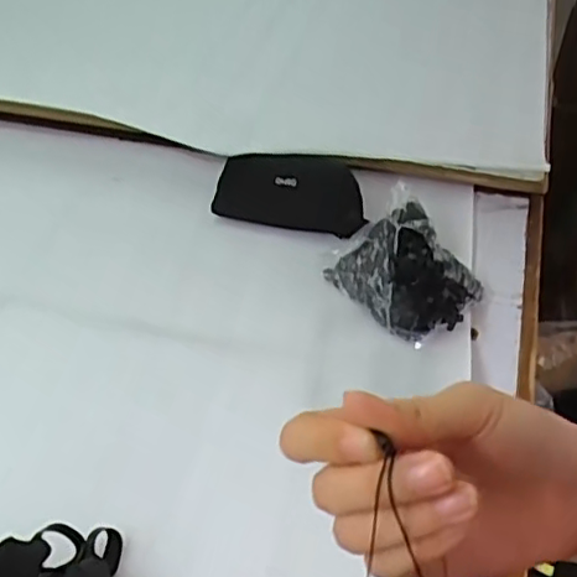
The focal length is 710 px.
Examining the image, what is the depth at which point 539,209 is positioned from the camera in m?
0.897

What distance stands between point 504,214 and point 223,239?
0.355 m

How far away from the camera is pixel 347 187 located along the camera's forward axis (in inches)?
33.37

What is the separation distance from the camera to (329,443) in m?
0.231

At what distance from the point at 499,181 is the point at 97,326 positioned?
0.514 metres

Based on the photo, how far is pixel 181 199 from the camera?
0.889 metres

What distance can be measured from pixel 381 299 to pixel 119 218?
1.132 ft

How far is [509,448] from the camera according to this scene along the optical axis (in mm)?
247

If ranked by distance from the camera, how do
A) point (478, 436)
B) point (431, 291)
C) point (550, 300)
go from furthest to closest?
point (550, 300), point (431, 291), point (478, 436)

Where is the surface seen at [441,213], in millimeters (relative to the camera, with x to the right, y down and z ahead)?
(182, -89, 839)

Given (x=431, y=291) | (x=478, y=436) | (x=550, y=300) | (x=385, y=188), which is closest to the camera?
(x=478, y=436)

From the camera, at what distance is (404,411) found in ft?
0.742

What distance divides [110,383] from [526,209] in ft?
1.800

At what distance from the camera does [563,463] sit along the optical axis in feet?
0.843

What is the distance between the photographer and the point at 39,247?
85.3 centimetres

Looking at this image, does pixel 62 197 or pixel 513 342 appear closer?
pixel 513 342

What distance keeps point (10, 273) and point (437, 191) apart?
52.0 cm

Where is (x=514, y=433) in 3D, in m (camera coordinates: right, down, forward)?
(0.080, 0.051, 0.248)

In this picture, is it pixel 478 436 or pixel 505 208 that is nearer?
pixel 478 436

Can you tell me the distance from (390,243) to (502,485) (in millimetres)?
540

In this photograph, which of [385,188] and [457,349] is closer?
[457,349]

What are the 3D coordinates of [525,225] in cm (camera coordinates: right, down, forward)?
(29.6, -7.8, 87.7)

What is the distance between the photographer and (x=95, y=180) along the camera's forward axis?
88.9cm
